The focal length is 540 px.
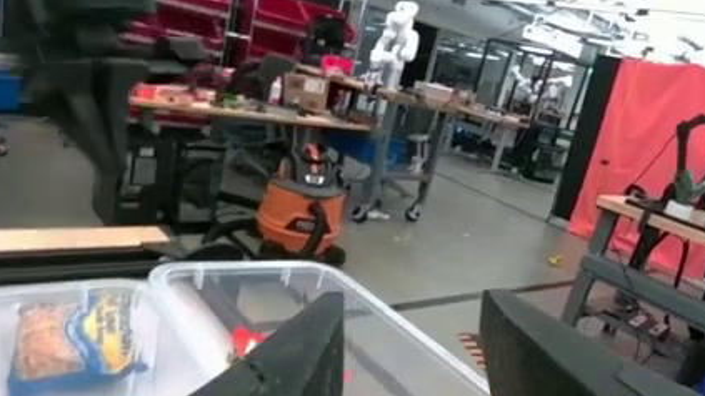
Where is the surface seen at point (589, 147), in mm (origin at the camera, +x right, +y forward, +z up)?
(2142, 4853, 458)

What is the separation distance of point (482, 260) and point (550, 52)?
2993 mm

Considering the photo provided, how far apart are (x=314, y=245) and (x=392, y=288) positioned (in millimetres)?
500

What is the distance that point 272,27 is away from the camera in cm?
449.5

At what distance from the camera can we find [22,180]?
310.9cm

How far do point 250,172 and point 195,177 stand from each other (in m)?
0.97

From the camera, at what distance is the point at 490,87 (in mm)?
5900

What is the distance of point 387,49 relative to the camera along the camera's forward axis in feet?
11.44

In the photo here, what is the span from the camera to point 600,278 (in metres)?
2.53

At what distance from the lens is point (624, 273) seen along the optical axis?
2.46 metres

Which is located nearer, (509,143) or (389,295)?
(389,295)

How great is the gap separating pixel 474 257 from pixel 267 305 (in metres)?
3.37

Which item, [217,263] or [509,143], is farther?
[509,143]

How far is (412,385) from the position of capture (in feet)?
1.39

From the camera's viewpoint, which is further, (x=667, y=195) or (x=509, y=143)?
(x=509, y=143)

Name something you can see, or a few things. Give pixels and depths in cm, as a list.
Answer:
- blue-yellow packet [75,340]: 50.2 cm

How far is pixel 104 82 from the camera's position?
0.37 m

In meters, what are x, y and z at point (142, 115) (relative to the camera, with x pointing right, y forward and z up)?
(-1.143, 2.963, 0.448)
